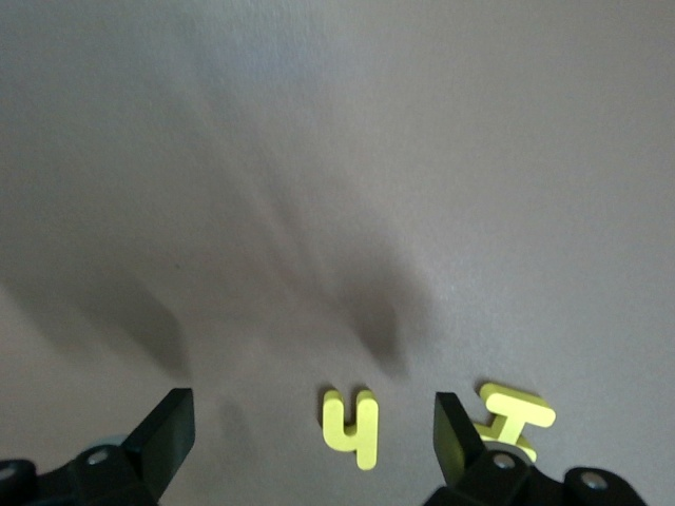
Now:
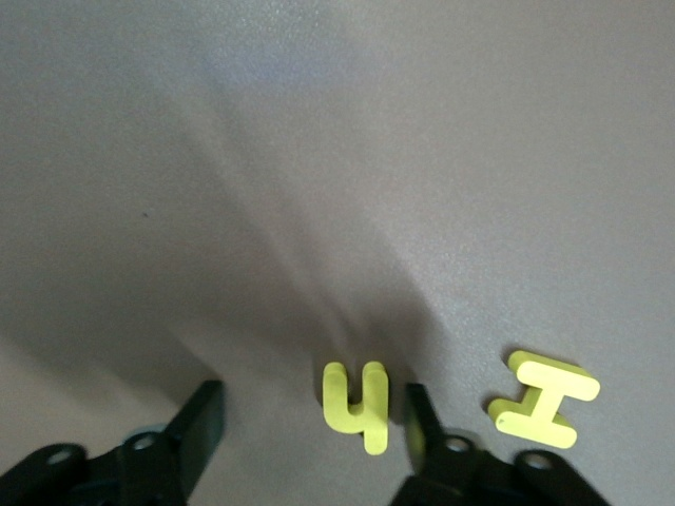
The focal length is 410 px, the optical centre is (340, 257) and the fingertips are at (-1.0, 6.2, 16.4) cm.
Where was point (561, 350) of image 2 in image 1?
[525, 384]
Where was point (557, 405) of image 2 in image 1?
[520, 430]
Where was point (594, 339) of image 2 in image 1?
[553, 375]
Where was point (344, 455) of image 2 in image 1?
[339, 470]
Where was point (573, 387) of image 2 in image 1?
[533, 415]
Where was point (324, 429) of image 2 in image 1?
[322, 447]
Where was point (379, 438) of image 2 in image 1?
[369, 455]
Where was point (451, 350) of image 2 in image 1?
[431, 380]
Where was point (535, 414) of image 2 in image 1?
[500, 438]
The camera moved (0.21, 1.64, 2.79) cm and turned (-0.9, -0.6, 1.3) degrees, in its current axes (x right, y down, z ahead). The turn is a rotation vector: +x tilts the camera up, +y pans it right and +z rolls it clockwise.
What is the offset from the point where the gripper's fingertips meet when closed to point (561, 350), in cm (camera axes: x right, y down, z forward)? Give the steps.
In image 1: (525, 384)
Lens distortion: small
Corrected for the turn = (525, 384) rotated by (0.9, 0.6, -1.3) degrees = (532, 373)
Parallax in x = 532 - 561 = -29 px
Pixels from centre = 532 - 340 = 192 px
Depth = (focal length * move right - pixels from centre * move ahead) / parallax = (410 * 0.21 - 192 * 2.79) / (-29) = (86.1 - 535.68) / (-29) = -449.58 / (-29) = 15.5 cm
Right of the camera = (x - centre x) * depth / focal length = (561 - 340) * 15.5 / 410 = 8.4 cm
Down from the camera = (y - centre y) * depth / focal length = (350 - 257) * 15.5 / 410 = 3.5 cm
Offset = (right, down, depth) - fingertips = (8.4, 3.5, 15.5) - (-1.0, 6.2, 16.4) = (9.4, -2.7, -0.9) cm
If I closed now, would that point be between the fingertips? no
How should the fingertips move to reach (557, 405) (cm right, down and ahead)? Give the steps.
In image 1: (520, 430)
Lens distortion: small
Corrected for the turn = (520, 430) rotated by (0.9, 0.6, -1.3) degrees = (528, 419)
Parallax in x = 528 - 557 = -29 px
Pixels from centre = 528 - 340 = 188 px
Depth = (focal length * move right - pixels from centre * move ahead) / parallax = (410 * 0.21 - 188 * 2.79) / (-29) = (86.1 - 524.52) / (-29) = -438.42 / (-29) = 15.1 cm
Right of the camera = (x - centre x) * depth / focal length = (557 - 340) * 15.1 / 410 = 8.0 cm
Down from the camera = (y - centre y) * depth / focal length = (405 - 257) * 15.1 / 410 = 5.5 cm
Offset = (right, down, depth) - fingertips = (8.0, 5.5, 15.1) - (-1.0, 6.2, 16.4) = (9.0, -0.7, -1.3) cm
If I closed now, would that point be between the fingertips? no
